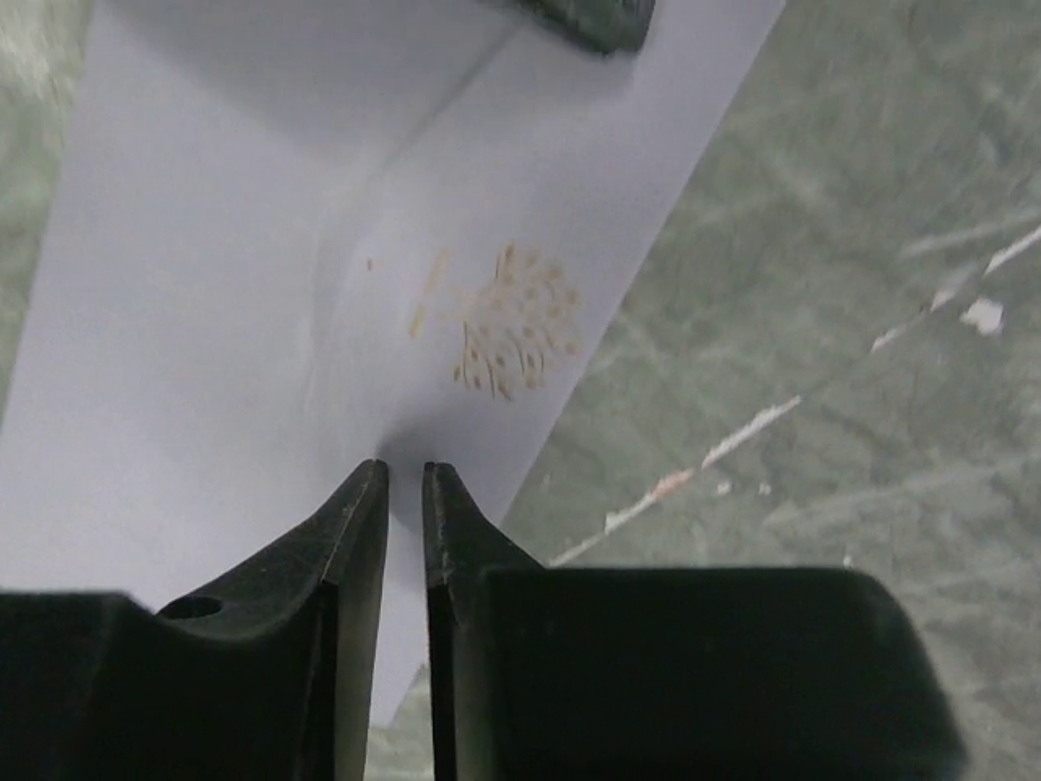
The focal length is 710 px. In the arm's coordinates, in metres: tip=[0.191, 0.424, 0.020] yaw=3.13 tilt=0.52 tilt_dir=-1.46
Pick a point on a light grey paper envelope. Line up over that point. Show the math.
Light grey paper envelope: pixel (374, 179)
Spot straight below the gripper: (409, 459)
Offset right in the picture ≈ -0.006 m
Offset up in the picture ≈ 0.059 m
Picture right, in the arm's axes = (cos(yaw), sin(yaw)) = (cos(3.13), sin(3.13)) = (-1.000, 0.012)
Picture up, in the arm's axes = (-sin(yaw), cos(yaw)) = (-0.012, -1.000)
Move = offset right · picture right + offset up · picture up = -0.006 · (-1.000, 0.012) + 0.059 · (-0.012, -1.000) = (0.005, -0.059) m
Goal = tip + move = (0.191, 0.424) + (0.005, -0.059) = (0.196, 0.365) m
Distance to move = √(0.005² + (-0.059)²) = 0.059 m
Lined up before the move (within 0.02 m)? 0.059 ≥ 0.02, so no
